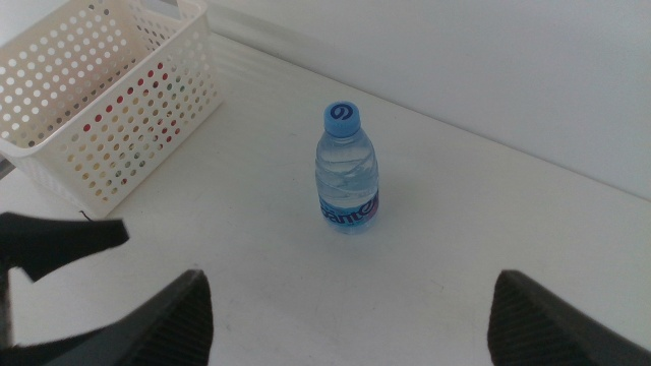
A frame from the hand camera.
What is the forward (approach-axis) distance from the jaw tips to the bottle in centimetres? 30
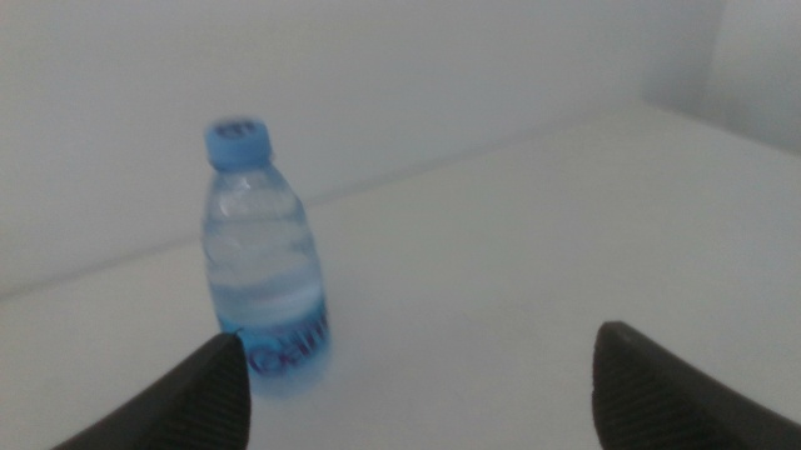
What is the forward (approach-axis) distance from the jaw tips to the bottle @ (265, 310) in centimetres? 18
